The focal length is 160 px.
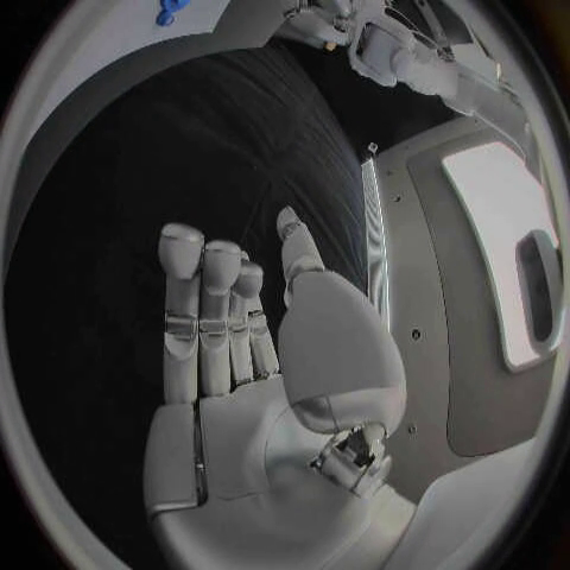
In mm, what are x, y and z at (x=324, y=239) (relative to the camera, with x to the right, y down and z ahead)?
(329, -268, 1136)

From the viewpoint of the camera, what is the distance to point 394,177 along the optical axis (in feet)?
5.931

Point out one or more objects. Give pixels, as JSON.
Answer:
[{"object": "bright rectangular light", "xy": [499, 251]}]

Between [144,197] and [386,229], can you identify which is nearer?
[144,197]

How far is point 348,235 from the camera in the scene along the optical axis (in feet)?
4.847

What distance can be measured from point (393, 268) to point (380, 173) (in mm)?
1430

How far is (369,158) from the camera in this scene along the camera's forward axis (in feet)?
7.666

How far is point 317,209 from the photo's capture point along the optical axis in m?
1.120

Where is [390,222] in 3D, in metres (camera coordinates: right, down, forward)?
(1.447, -0.652, 1.751)

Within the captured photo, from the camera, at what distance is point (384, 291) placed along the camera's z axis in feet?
5.219

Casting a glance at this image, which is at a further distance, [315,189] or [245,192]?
[315,189]

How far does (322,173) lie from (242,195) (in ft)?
3.041

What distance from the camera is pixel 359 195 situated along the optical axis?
2018 millimetres

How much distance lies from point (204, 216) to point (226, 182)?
0.586 ft

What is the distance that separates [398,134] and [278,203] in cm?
270.5

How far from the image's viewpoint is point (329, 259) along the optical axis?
3.743 ft

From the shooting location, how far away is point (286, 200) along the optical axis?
2.908 ft

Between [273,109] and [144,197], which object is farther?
[273,109]
